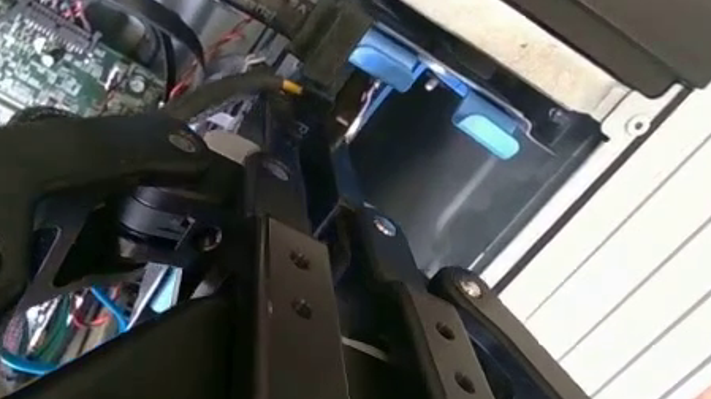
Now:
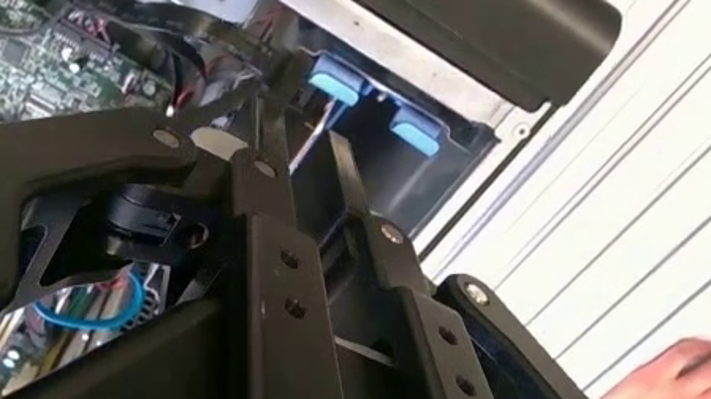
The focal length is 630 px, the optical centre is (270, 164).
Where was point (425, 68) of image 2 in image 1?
[512, 38]
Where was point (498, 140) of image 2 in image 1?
[604, 137]
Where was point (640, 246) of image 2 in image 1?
[702, 262]
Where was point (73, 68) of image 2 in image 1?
[47, 62]
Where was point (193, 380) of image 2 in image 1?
on the gripper
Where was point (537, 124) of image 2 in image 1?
[661, 114]
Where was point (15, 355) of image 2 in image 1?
out of view
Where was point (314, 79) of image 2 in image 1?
[355, 55]
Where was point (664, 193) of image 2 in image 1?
out of view
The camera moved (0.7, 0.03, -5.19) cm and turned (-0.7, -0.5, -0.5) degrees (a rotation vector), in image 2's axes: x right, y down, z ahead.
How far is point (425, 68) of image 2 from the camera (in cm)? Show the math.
In image 1: (512, 38)
Lens distortion: small
Corrected for the turn = (512, 38) rotated by (0.7, 0.5, 0.5) degrees = (520, 32)
Parallax in x = 520 - 425 = 95 px
Pixels from centre = 520 - 270 = 250 px
Depth = (focal length × move right - pixels from centre × move ahead) / parallax = (630 × 0.7 - 250 × (-5.19)) / 95 = (441 - (-1297.5)) / 95 = 1738.5 / 95 = 18.3 cm
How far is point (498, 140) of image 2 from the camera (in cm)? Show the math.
In image 1: (604, 137)
Lens distortion: small
Corrected for the turn = (604, 137) rotated by (0.7, 0.5, 0.5) degrees = (612, 132)
Parallax in x = 612 - 498 = 114 px
Pixels from centre = 612 - 270 = 342 px
Depth = (focal length × move right - pixels from centre × move ahead) / parallax = (630 × 0.7 - 342 × (-5.19)) / 114 = (441 - (-1774.98)) / 114 = 2215.98 / 114 = 19.4 cm
